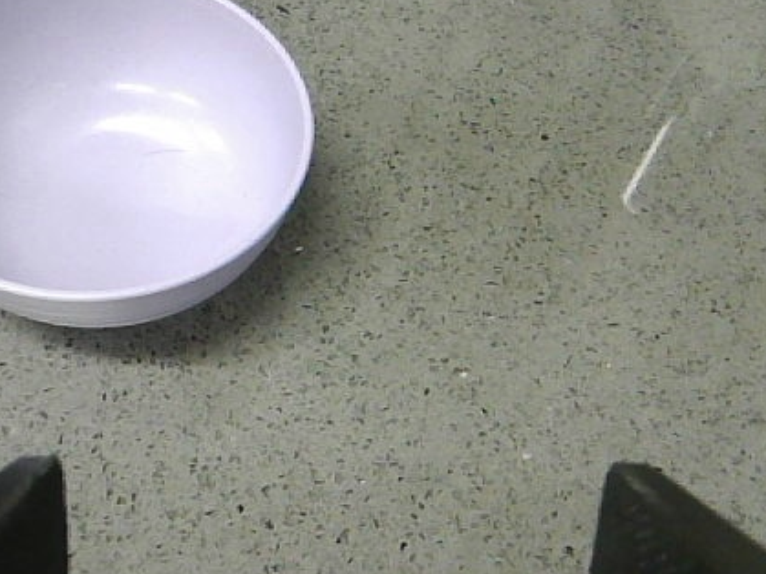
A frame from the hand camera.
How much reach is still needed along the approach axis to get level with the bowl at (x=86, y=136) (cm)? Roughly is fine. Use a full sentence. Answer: Only counting the approach direction, the bowl at (x=86, y=136) is forward of the fingertip plane by 23 centimetres.
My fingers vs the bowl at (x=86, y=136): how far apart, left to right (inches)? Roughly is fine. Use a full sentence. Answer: Laterally, the bowl at (x=86, y=136) lies away from the gripper tips by 3 inches to the left.
